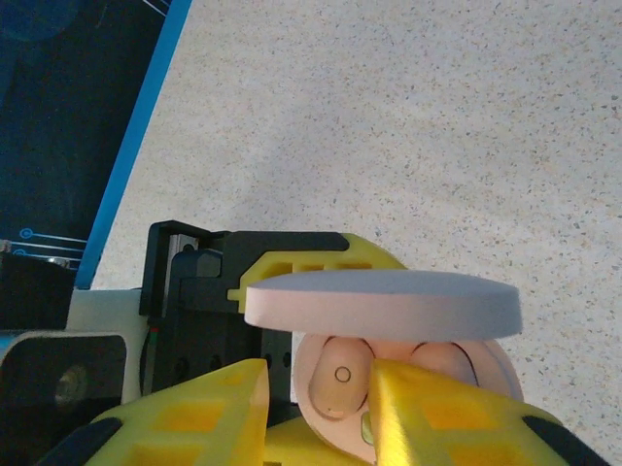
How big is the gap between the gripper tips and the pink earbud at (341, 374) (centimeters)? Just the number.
0.6

